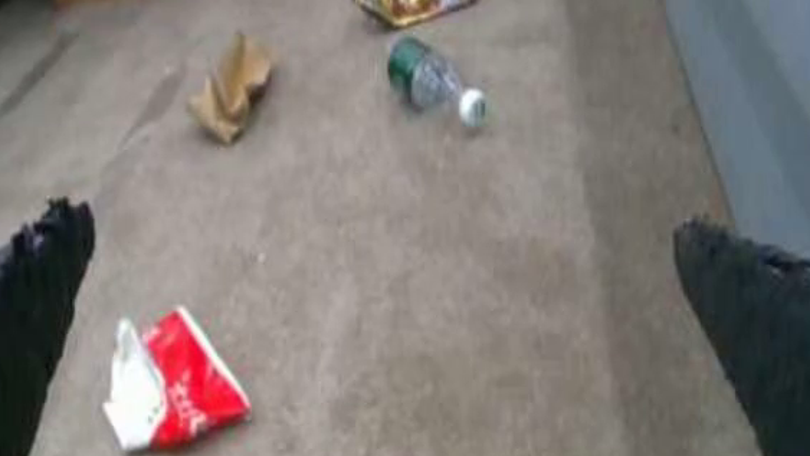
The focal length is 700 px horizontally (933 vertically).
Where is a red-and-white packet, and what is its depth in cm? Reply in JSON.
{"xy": [174, 390], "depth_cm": 64.5}
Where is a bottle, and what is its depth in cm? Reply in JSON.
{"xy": [423, 74], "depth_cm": 88.8}
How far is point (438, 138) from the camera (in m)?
0.871
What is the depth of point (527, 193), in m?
0.757
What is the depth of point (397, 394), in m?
0.610
